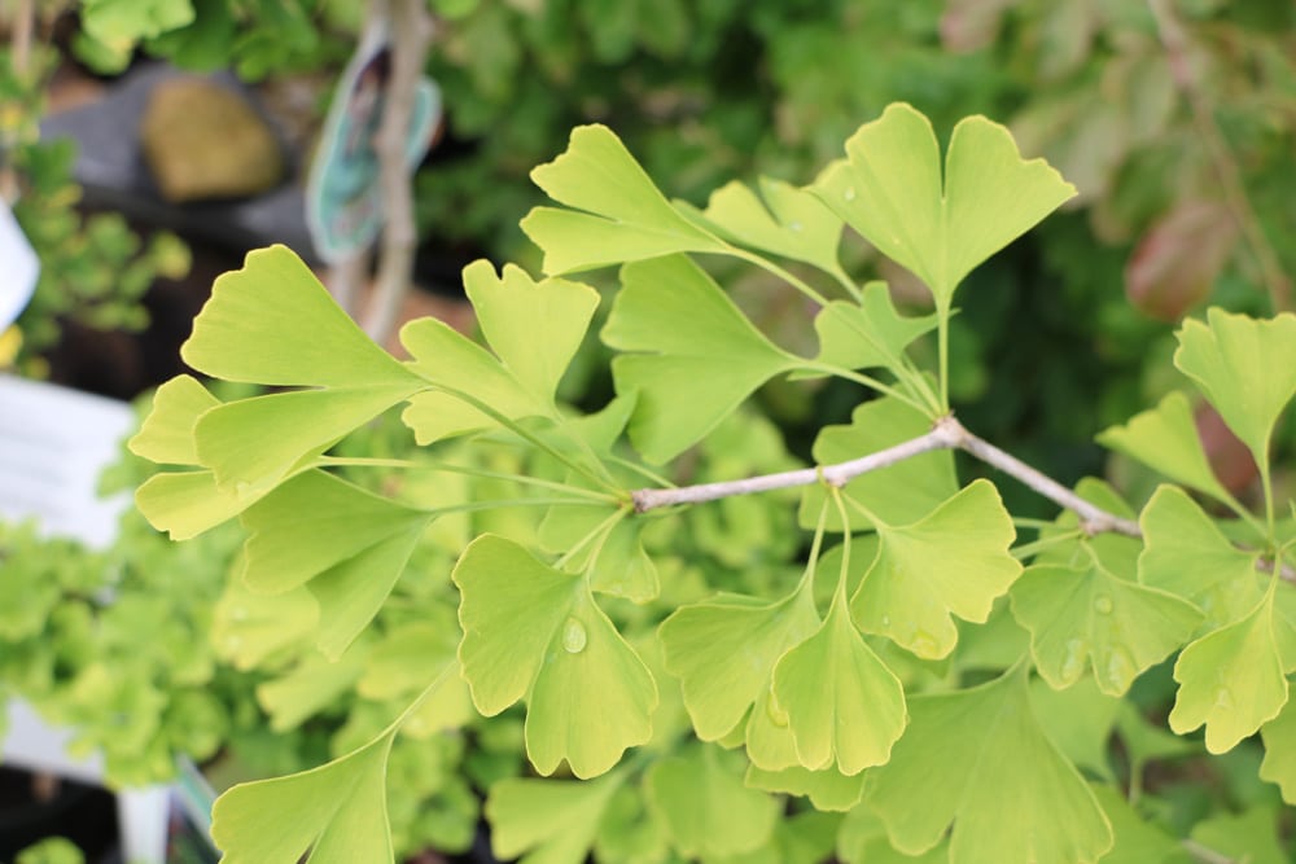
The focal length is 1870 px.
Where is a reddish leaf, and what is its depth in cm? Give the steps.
Pixel: (1180, 259)
Edge pixels: (1139, 310), (1222, 205)
Apparent size = sqrt((1222 - 1139)^2 + (310 - 205)^2) = 134 px
Real size: about 5.0 cm
Distance = focal length * real size / apparent size = 1870 * 5.0 / 134 = 69.8 cm
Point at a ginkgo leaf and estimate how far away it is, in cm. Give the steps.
Pixel: (935, 206)
Edge pixels: (818, 180), (1072, 196)
Apparent size = sqrt((1072 - 818)^2 + (196 - 180)^2) = 255 px
Real size: about 6.4 cm
Distance = focal length * real size / apparent size = 1870 * 6.4 / 255 = 46.9 cm
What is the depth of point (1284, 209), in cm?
76.2
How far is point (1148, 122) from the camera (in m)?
0.712
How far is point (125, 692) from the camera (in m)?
0.658
